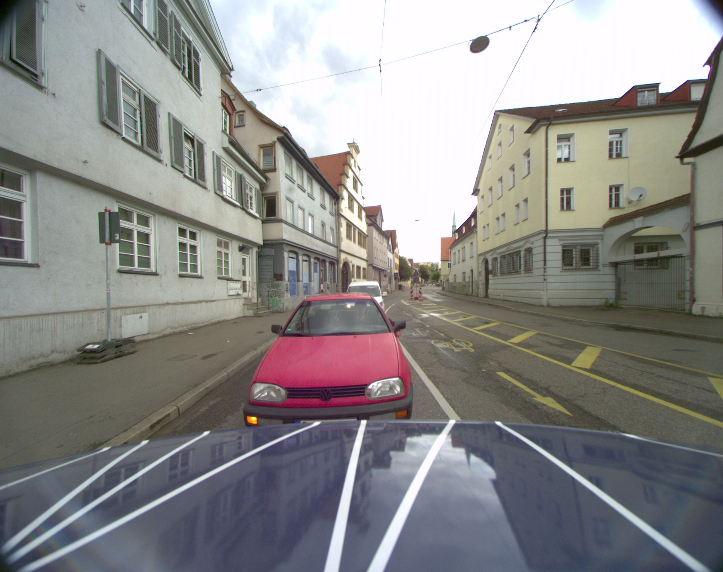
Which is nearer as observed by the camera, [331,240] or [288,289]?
[288,289]

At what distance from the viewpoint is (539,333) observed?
8469 millimetres

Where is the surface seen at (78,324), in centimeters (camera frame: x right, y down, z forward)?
(-559, 76, 523)

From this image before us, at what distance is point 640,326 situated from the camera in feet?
30.3

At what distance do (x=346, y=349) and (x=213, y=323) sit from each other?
8.48 metres

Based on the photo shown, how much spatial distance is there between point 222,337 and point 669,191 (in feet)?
76.0

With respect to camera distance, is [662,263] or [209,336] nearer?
[209,336]

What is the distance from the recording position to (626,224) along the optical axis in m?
13.6

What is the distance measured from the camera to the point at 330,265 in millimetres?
23013

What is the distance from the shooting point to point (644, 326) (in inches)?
362

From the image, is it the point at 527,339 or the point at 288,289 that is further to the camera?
the point at 288,289

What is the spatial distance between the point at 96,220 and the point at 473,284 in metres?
29.5

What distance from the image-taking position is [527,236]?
1714 cm

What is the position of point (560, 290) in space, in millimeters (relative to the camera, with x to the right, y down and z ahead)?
(11754, 239, 15310)

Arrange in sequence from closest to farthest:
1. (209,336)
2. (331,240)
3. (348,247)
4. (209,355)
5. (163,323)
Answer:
(209,355) < (163,323) < (209,336) < (331,240) < (348,247)

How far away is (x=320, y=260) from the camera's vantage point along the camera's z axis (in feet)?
65.0

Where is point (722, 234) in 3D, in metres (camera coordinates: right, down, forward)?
(13.32, -1.90, 9.52)

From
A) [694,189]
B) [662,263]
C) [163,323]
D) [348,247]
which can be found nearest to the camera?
[163,323]

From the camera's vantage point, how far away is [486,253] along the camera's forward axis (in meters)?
24.9

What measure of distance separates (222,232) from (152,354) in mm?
5444

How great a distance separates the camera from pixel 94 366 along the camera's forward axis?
485 cm

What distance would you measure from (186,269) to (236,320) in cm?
336

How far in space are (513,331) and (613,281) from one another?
1096 cm
